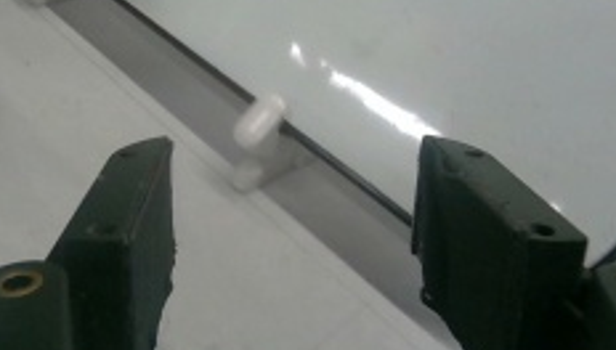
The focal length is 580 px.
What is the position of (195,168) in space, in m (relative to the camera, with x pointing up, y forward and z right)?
(0.003, 0.230, -0.046)

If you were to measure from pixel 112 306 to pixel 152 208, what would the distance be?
0.64 inches

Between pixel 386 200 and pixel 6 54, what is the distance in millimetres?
194

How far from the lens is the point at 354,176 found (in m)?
0.20

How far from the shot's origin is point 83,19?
0.29 metres

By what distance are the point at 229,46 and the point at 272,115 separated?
0.136 ft

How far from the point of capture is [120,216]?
74mm

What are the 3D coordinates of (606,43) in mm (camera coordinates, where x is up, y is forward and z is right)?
(40, 181, 88)

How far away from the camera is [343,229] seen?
0.22 metres

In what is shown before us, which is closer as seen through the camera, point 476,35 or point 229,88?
point 476,35

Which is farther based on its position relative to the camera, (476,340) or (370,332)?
(370,332)

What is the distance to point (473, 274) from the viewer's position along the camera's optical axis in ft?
0.28

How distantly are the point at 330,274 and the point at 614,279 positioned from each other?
138mm

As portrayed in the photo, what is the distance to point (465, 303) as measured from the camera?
0.284 ft

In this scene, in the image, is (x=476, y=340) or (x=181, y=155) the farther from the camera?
(x=181, y=155)

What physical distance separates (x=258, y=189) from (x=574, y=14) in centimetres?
12.3

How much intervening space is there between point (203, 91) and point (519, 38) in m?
0.14

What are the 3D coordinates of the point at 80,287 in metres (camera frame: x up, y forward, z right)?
(-0.014, 0.069, -0.028)

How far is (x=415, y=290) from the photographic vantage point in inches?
8.11

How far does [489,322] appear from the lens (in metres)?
0.08

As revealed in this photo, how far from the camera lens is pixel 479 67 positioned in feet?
0.63

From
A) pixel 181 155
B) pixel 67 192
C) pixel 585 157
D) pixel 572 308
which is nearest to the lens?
pixel 572 308

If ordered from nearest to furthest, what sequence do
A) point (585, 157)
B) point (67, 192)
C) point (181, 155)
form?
point (585, 157) < point (67, 192) < point (181, 155)
